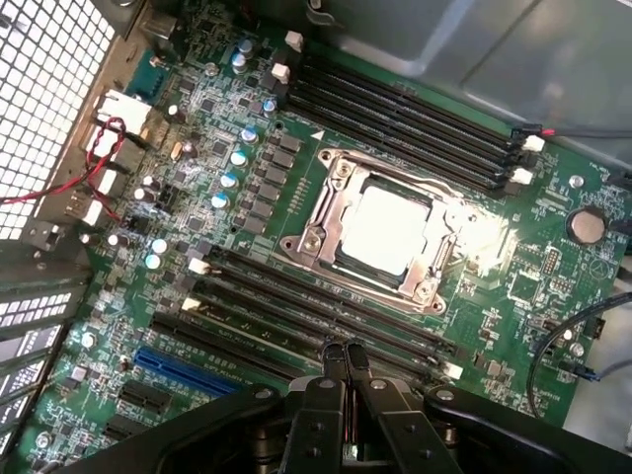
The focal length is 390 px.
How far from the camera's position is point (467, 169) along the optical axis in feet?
0.753

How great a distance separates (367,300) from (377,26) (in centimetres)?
15.0

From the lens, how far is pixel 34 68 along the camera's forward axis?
0.151 metres

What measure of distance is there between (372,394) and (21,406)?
20.3cm

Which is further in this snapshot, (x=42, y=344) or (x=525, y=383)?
(x=525, y=383)

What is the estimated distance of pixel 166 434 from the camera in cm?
8.2

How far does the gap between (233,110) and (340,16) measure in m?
0.078

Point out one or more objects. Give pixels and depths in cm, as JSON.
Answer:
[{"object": "metal-framed processor socket", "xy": [380, 232], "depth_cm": 22.0}]

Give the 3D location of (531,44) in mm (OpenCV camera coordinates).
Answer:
(96, -88, 171)

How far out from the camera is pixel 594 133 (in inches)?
8.29

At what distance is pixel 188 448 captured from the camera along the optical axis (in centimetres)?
8.1

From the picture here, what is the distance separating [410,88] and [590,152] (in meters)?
0.113

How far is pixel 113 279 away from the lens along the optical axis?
0.220m

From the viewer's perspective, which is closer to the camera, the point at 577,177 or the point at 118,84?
the point at 118,84

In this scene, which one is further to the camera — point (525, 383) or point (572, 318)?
point (525, 383)

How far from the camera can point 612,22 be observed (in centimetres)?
14.4

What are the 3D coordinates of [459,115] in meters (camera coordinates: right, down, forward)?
(0.087, -0.076, 0.233)

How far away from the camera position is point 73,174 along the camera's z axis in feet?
0.648
